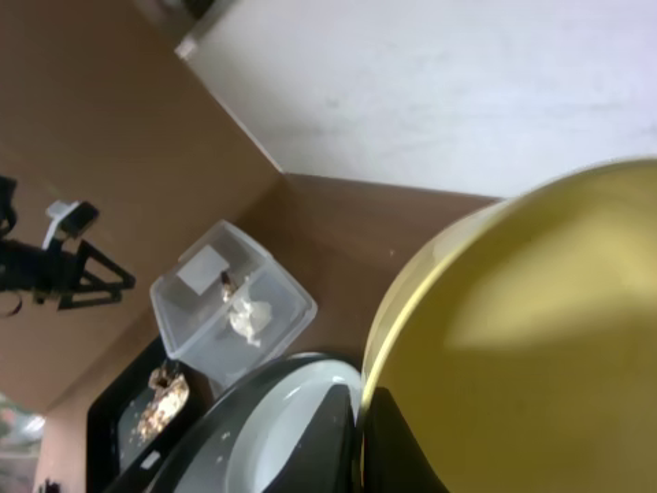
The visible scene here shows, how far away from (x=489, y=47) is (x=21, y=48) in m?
0.918

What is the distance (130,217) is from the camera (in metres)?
1.036

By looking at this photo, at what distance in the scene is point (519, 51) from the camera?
14.58 inches

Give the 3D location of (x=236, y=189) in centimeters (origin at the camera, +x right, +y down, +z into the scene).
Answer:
(-23.5, -14.6, 115.3)

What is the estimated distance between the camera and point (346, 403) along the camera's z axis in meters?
0.082

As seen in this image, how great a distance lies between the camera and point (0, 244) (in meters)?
0.530

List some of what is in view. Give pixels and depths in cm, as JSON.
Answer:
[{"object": "bowl", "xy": [602, 315], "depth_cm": 12.8}]

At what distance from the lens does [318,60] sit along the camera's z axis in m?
0.626

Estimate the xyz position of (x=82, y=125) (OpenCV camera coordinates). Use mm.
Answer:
(-518, -256, 961)

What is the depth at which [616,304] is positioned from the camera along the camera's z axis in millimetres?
127

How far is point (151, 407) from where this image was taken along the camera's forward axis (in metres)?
0.724

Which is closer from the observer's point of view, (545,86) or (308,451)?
(308,451)

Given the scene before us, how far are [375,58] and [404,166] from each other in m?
0.199

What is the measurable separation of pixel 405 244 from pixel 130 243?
70.5 centimetres

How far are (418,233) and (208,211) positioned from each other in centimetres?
66.2

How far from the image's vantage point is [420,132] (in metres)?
0.575

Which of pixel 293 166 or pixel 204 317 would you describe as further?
pixel 293 166
